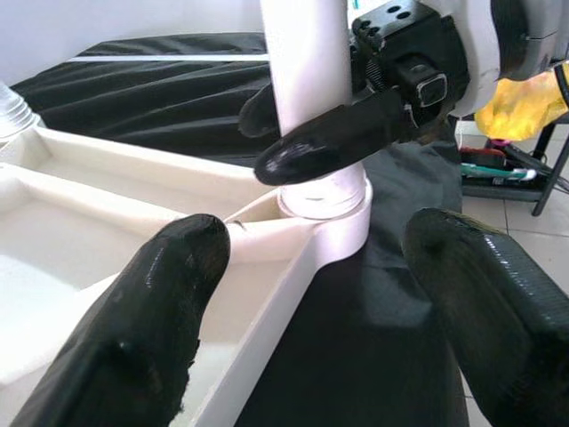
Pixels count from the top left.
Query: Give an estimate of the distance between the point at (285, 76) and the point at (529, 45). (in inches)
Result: The distance is about 4 inches.
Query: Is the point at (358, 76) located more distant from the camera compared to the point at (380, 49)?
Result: Yes.
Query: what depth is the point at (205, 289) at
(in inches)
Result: 3 inches or so.
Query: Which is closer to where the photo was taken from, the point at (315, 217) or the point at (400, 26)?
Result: The point at (400, 26) is closer.
